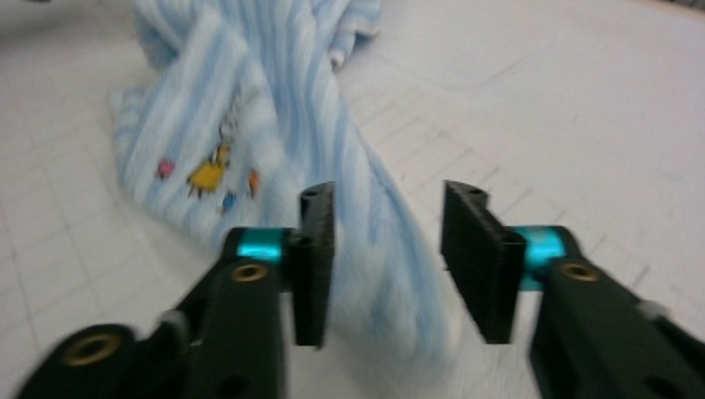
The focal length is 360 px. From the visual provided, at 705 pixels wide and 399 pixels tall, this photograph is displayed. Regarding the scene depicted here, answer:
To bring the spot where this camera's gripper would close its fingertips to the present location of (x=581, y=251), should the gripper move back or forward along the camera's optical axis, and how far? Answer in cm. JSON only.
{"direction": "back", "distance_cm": 3.9}

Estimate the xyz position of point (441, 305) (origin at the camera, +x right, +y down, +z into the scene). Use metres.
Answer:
(0.030, 0.035, 0.120)

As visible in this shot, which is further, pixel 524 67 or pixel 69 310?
pixel 524 67

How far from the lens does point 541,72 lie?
0.252 meters

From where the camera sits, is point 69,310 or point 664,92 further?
point 664,92

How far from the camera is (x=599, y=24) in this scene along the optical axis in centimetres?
29.4

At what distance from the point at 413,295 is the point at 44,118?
26.4 centimetres

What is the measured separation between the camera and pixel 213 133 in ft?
0.596

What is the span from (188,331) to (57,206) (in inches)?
7.01

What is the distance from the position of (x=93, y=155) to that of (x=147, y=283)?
10.3 centimetres

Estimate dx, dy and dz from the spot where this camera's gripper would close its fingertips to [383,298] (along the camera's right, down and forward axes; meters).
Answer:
(0.002, 0.027, 0.008)

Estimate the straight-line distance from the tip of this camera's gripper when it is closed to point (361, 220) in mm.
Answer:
31

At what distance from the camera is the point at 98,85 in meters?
0.258

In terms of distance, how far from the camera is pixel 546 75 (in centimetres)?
25.0

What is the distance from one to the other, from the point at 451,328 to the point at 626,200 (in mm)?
123

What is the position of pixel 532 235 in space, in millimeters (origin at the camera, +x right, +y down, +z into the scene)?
(39, 8, 77)

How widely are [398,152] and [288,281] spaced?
0.142 metres

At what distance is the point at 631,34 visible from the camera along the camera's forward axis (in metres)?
0.283

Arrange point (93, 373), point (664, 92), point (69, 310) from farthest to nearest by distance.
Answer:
point (664, 92)
point (69, 310)
point (93, 373)

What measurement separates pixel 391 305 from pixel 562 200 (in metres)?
0.116

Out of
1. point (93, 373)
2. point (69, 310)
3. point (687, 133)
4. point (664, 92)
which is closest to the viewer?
point (93, 373)

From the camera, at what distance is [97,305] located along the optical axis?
0.498ft

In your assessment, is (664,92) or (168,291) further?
(664,92)

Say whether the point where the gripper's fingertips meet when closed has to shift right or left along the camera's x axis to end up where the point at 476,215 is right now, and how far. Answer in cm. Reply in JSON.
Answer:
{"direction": "right", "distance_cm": 2.0}

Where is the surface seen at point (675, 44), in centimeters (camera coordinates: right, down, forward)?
(24.4, -11.7, 27.1)

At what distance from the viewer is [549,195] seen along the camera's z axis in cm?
18.2

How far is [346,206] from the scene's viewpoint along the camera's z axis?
5.84 inches
